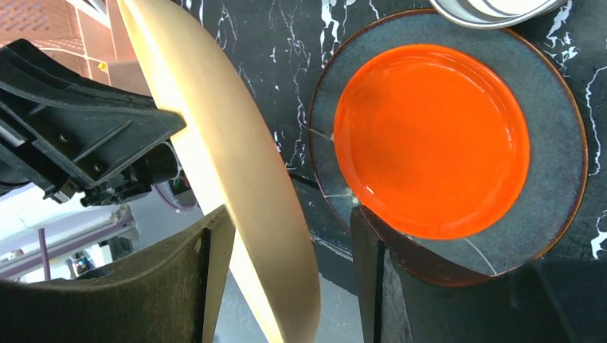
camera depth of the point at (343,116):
294 millimeters
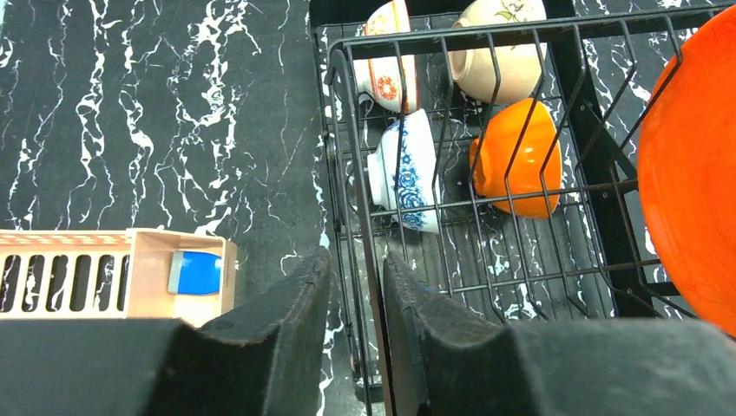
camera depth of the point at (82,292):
384 millimeters
